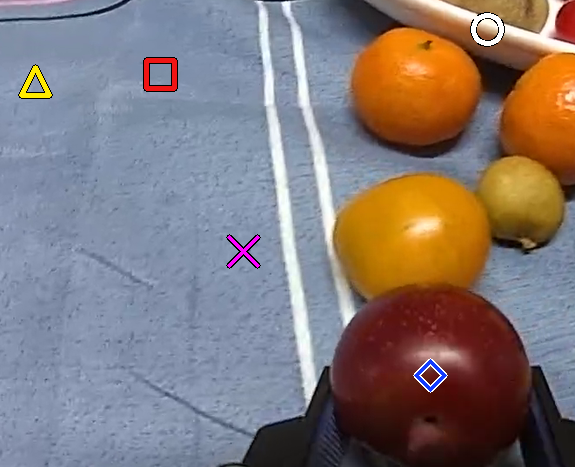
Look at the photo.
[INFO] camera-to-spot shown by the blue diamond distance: 89 millimetres
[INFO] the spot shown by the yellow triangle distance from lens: 211 millimetres
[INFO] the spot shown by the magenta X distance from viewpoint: 158 millimetres
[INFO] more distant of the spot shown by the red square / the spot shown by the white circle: the spot shown by the red square
